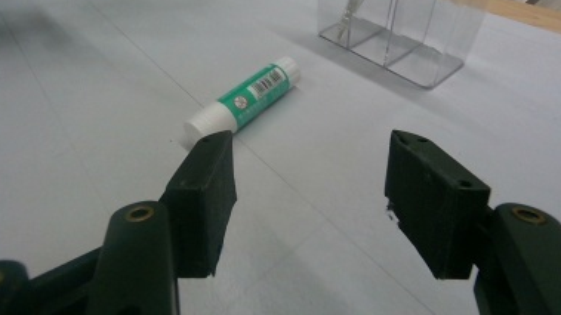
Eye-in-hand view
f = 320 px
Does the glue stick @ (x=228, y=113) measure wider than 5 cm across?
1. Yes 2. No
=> 2
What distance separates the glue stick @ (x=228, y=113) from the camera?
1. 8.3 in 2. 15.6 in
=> 1
